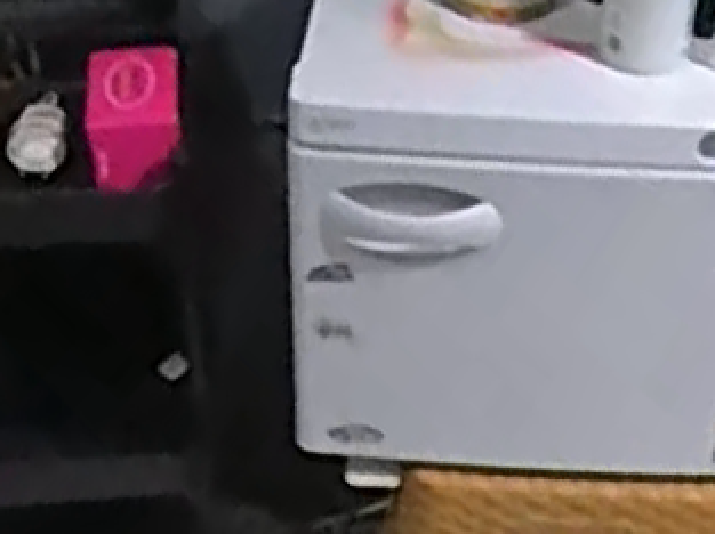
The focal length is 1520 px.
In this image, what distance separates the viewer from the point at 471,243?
1.07 m

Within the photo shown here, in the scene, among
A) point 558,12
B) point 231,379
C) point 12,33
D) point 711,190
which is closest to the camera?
point 711,190

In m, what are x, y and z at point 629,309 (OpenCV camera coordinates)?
(0.198, 0.031, 1.102)

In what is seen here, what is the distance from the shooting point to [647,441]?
1.17 metres

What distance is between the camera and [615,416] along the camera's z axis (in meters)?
1.17

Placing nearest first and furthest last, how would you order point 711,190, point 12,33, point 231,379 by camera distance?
1. point 711,190
2. point 12,33
3. point 231,379

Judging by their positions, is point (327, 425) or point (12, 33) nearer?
point (327, 425)

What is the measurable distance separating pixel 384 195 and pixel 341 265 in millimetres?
63

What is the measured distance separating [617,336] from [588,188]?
5.46 inches

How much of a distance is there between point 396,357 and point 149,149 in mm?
280

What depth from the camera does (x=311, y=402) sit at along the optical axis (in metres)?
1.18

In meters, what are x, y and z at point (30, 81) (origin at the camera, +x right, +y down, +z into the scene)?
(-0.280, -0.160, 1.331)

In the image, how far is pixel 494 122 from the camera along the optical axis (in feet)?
3.38

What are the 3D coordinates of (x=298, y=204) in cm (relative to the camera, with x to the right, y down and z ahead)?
(-4.1, -4.4, 107.2)

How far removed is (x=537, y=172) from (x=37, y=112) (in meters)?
0.47

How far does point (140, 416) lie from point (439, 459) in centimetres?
38.6

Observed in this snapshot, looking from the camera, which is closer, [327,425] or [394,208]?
[394,208]

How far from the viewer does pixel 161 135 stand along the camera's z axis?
4.118ft

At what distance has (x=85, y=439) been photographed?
1471mm

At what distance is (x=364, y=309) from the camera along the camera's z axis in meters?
1.12

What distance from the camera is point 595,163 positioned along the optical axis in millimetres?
1024

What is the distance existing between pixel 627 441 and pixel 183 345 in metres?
0.46

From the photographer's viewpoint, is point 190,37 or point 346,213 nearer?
point 346,213
